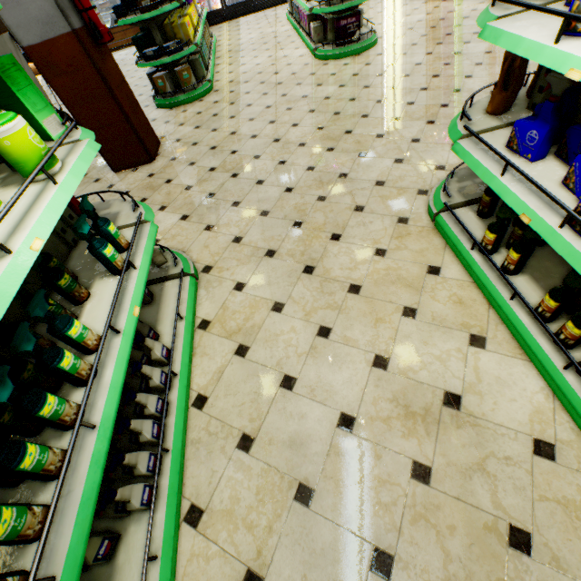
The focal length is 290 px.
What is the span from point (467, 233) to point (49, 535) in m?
2.81

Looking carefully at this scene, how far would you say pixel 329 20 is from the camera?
18.2 ft

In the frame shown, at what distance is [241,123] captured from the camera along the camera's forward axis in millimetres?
4656

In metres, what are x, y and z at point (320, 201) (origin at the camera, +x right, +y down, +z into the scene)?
(0.31, -0.94, 3.06)

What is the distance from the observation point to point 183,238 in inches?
124

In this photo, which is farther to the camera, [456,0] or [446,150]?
[456,0]

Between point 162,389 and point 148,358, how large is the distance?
28 centimetres

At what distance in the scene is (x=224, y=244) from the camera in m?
2.94

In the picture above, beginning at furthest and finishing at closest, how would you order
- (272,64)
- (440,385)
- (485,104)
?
1. (272,64)
2. (485,104)
3. (440,385)

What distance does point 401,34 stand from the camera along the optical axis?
18.7 feet

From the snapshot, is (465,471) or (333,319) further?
(333,319)

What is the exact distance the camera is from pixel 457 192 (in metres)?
2.51

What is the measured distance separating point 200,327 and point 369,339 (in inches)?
52.5

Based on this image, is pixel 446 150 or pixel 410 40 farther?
pixel 410 40

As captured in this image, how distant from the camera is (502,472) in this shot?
1454 mm

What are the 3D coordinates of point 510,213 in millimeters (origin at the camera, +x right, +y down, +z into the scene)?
(1343, -468, 1772)

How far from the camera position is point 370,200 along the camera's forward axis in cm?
291

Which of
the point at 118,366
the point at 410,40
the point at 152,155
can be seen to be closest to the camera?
the point at 118,366

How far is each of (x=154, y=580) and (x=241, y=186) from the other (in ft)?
11.2

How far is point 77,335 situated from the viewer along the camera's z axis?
1.36 meters

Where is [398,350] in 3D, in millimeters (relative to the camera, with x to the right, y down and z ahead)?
(721, 401, 1930)

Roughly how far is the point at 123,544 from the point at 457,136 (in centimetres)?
313

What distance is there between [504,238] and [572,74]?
3.98 ft
